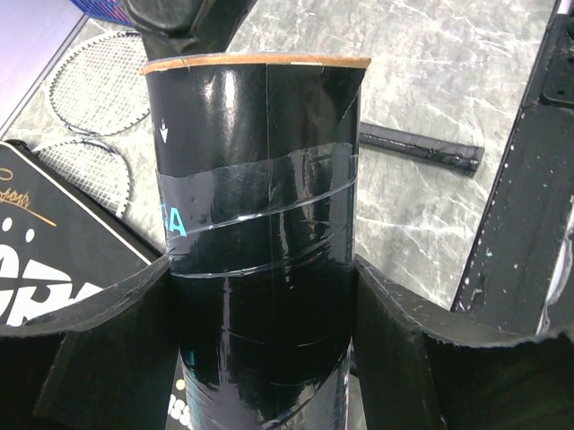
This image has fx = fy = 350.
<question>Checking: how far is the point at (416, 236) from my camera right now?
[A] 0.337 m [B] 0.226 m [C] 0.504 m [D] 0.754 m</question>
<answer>A</answer>
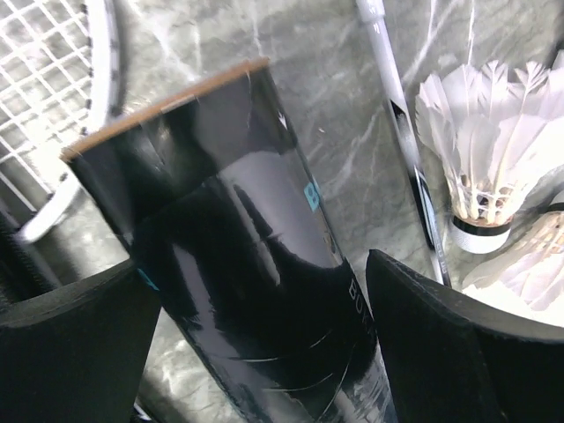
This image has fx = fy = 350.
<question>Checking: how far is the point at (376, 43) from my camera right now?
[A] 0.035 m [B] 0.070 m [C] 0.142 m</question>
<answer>C</answer>
